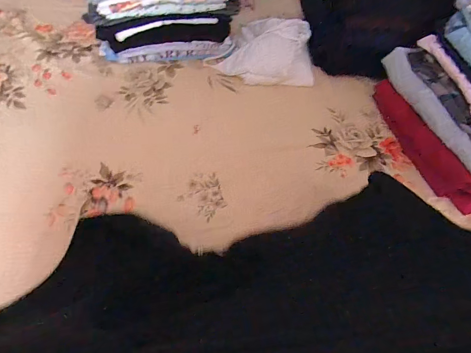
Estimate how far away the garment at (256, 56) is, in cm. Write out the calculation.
Opposite edges: (210, 65), (312, 69)
True size ≈ 25.7 cm
Apparent size = √((312 - 210)² + (69 - 65)²) = 102 px
Focal length ≈ 300 px
Depth = focal length · true size / apparent size = 300 · 25.7 / 102 = 75.6 cm
